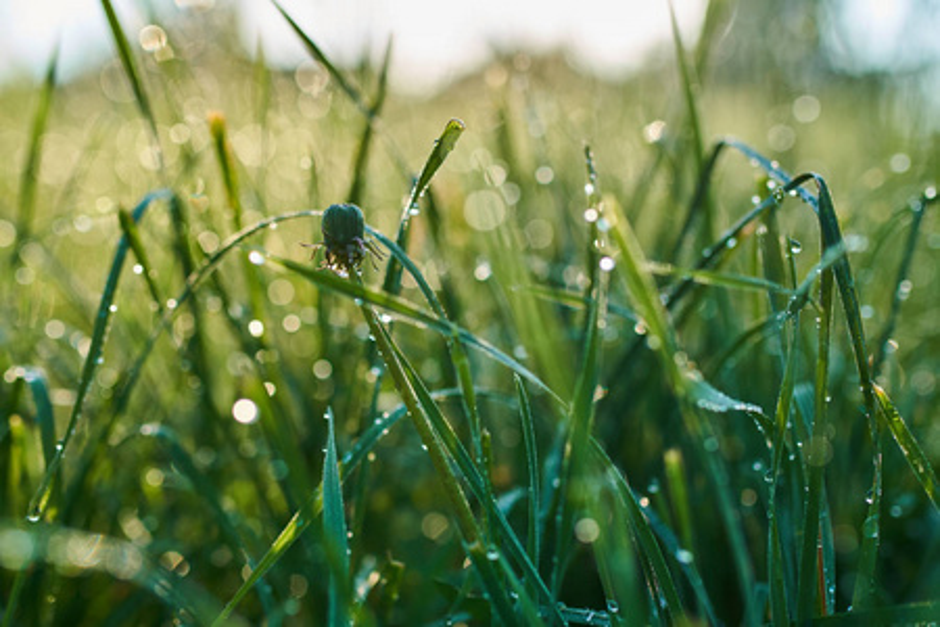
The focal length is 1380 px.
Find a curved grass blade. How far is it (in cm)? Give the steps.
Pixel: (90, 362)
Endpoints: (36, 517), (157, 191)
Size in pixels = √((157 − 36)² + (517 − 191)²) = 348 px
Physical size ≈ 8.5 cm
Distance = focal length × physical size / size in pixels = 1380 × 8.5 / 348 = 33.7 cm
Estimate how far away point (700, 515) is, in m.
0.400
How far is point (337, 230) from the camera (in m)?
0.283
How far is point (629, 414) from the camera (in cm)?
41.5
